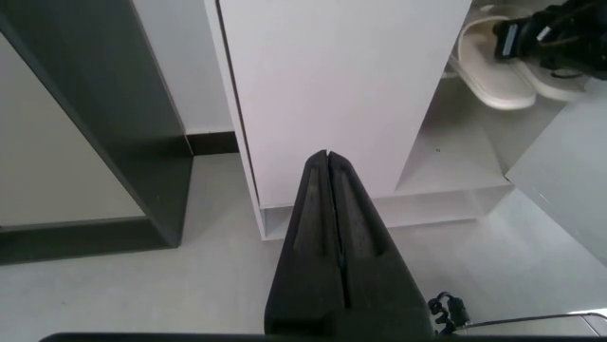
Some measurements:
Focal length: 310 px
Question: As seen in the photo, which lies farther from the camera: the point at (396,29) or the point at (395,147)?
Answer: the point at (395,147)

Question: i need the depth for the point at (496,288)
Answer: 56.3cm

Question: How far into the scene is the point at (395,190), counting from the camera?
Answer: 52.9cm

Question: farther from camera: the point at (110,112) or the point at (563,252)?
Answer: the point at (563,252)

